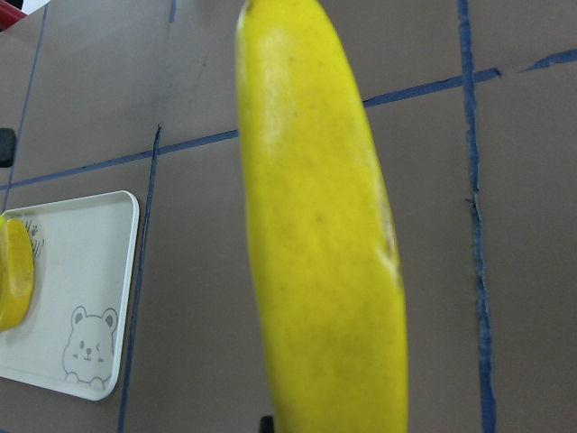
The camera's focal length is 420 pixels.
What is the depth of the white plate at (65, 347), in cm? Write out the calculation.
Physical span: about 27.9 cm
Opposite edges: (66, 393), (71, 201)
Span in pixels = sqrt((71 - 66)^2 + (393 - 201)^2) = 192 px
Depth = focal length * physical span / span in pixels = 420 * 27.9 / 192 = 61.0 cm
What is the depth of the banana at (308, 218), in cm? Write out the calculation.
Physical span: about 4.4 cm
Opposite edges: (247, 226), (389, 208)
Span in pixels = sqrt((389 - 247)^2 + (226 - 208)^2) = 143 px
Depth = focal length * physical span / span in pixels = 420 * 4.4 / 143 = 12.9 cm
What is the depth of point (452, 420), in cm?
31.5
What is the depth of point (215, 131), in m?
0.520
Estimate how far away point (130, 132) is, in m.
0.616
